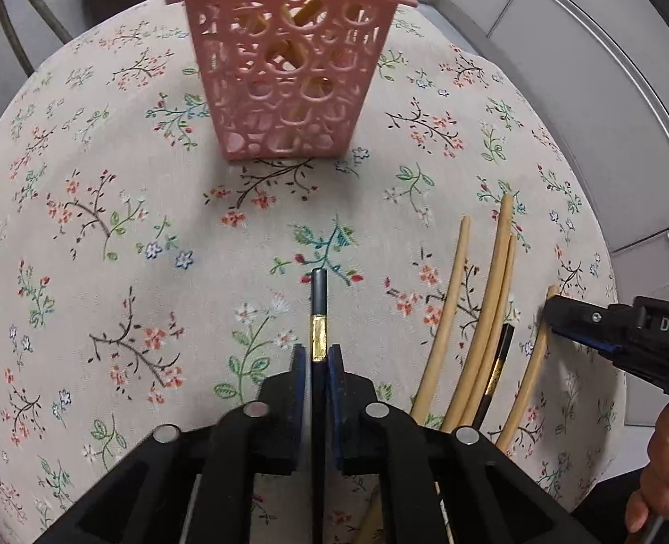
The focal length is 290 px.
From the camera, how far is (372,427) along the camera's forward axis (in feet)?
0.236

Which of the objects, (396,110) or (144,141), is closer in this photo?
(144,141)

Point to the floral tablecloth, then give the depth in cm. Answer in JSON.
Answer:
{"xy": [107, 258], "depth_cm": 11.7}

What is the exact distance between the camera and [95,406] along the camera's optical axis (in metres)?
0.097

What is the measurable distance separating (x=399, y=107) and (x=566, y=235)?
16.0 centimetres

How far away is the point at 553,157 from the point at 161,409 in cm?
33.8

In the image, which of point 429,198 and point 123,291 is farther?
point 429,198

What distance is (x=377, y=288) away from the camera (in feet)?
0.450

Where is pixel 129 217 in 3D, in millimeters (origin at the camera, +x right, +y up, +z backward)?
(-108, 30, -125)

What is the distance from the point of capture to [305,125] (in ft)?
0.409

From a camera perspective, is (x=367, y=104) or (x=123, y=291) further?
(x=367, y=104)

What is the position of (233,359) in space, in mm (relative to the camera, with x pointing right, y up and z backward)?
(-44, -38, -118)

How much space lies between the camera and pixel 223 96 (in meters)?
0.098

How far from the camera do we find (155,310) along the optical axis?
11.7 centimetres

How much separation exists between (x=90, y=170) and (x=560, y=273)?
32.4cm

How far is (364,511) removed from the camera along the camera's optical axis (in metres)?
0.108

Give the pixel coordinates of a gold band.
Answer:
[319,338]

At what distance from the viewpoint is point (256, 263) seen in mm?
131

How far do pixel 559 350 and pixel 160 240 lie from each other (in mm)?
251

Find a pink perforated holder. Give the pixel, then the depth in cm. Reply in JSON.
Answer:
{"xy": [293, 69], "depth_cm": 9.0}
